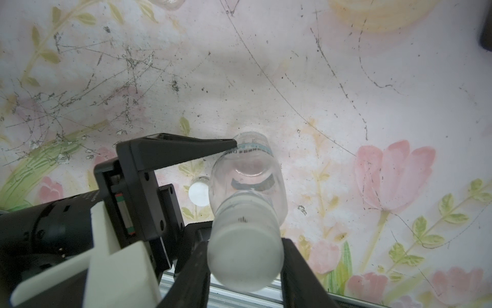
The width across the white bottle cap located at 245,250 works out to 3.7 centimeters.
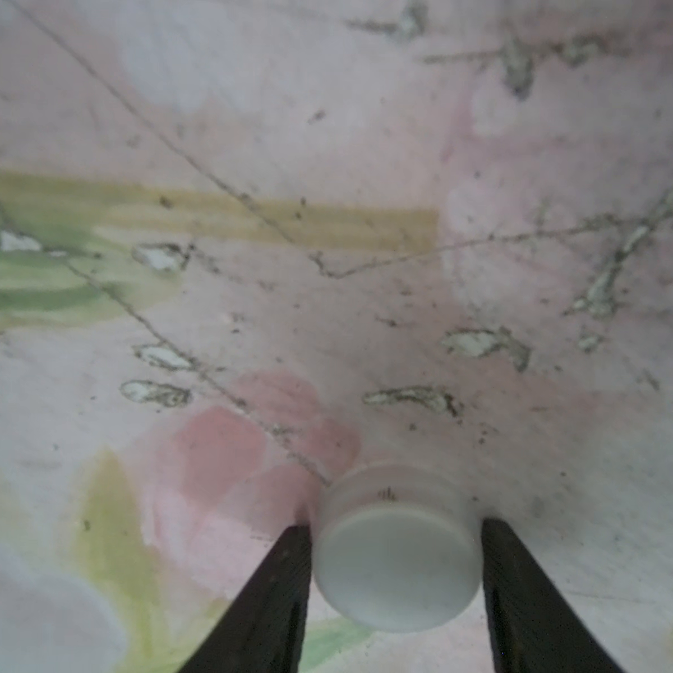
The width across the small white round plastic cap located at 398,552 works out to 3.7 centimeters.
